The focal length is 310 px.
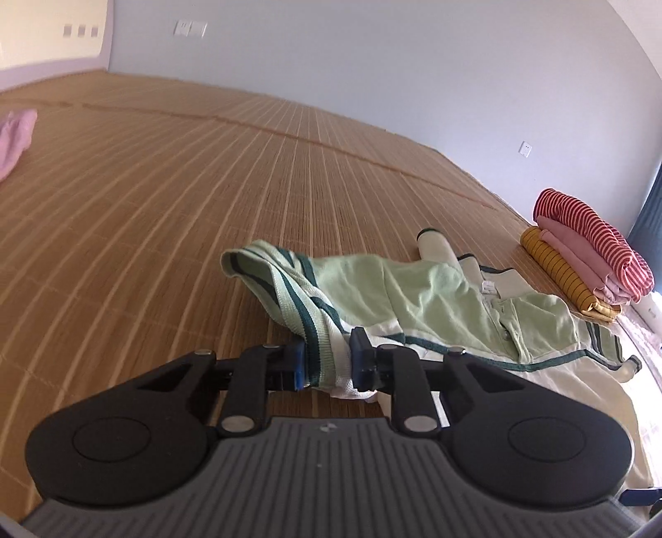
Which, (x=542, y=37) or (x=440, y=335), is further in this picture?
(x=542, y=37)

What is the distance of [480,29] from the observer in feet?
3.85

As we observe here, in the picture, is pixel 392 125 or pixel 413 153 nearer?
pixel 413 153

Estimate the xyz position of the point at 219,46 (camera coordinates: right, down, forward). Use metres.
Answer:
(-0.549, -1.056, 1.184)

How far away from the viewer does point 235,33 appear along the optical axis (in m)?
1.16

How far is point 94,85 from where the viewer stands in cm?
70.0

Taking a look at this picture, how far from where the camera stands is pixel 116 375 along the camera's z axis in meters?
0.13

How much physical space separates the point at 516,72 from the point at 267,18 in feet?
4.61

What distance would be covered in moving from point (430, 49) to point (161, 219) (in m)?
1.60

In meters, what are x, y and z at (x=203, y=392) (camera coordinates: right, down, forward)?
(-0.035, 0.037, 0.076)

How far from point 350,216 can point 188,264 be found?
216mm

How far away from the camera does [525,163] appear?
1.62m

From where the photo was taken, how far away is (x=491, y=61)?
127.8cm

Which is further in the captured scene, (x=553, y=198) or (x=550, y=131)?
(x=550, y=131)

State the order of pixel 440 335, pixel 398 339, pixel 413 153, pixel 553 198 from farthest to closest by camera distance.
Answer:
pixel 413 153
pixel 553 198
pixel 440 335
pixel 398 339

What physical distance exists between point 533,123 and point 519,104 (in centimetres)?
17.7

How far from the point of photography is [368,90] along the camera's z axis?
1383 mm

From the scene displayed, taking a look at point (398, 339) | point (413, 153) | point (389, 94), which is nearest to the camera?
point (398, 339)

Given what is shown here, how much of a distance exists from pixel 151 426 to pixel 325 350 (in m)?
0.09

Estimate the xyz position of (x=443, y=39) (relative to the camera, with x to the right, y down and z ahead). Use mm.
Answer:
(593, -1145, 1226)

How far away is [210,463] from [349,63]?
161.2 cm

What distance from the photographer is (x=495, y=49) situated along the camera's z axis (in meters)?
1.24

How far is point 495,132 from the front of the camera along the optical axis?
4.975 feet
